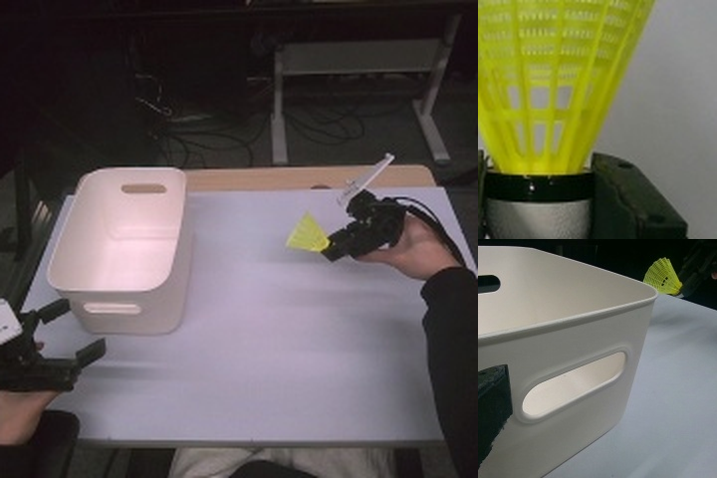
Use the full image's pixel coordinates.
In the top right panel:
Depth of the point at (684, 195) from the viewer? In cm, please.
20.5 cm
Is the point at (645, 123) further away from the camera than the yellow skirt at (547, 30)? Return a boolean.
True
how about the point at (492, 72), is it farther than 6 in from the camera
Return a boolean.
False
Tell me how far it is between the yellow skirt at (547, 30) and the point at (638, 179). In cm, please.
3.7 cm
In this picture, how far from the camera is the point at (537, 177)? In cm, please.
8.6 cm
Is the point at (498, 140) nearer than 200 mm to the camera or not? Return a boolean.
True
